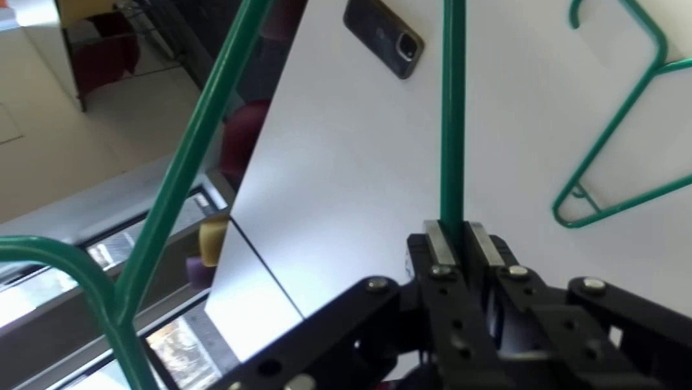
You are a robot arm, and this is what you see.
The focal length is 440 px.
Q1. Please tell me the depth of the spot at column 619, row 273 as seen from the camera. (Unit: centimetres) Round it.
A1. Somewhere near 57 cm.

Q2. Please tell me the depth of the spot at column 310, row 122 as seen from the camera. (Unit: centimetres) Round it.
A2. Somewhere near 96 cm.

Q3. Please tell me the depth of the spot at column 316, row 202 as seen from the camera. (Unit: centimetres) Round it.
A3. Somewhere near 111 cm.

